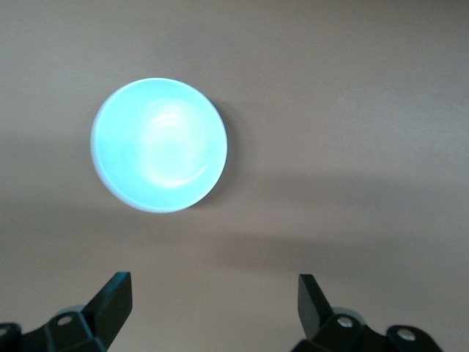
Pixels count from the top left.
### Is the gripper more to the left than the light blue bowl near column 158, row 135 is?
no

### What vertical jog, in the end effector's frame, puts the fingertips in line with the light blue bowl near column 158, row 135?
3.4 inches up

